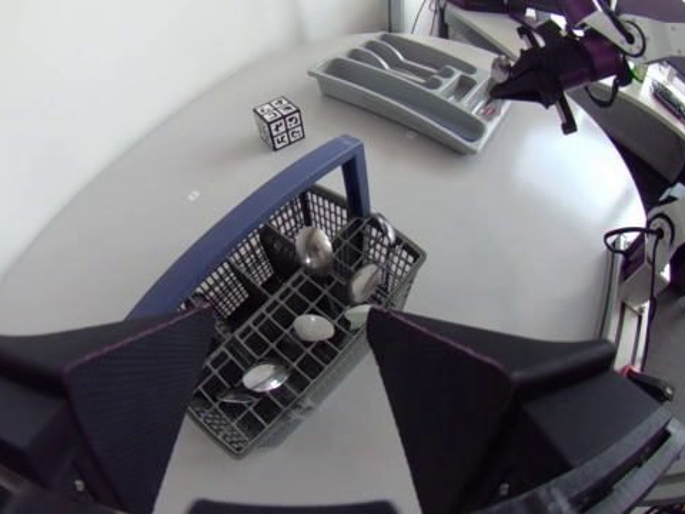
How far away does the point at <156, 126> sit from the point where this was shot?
Somewhere near 603 mm.
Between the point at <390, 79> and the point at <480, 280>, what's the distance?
The distance is about 406 mm.
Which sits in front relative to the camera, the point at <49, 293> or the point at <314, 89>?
The point at <49, 293> is closest.
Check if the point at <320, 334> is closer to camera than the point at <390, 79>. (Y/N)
Y
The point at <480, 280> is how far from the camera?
380 mm.
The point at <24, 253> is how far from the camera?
Somewhere near 425 mm.
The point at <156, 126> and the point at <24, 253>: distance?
Around 420 mm, point to point.
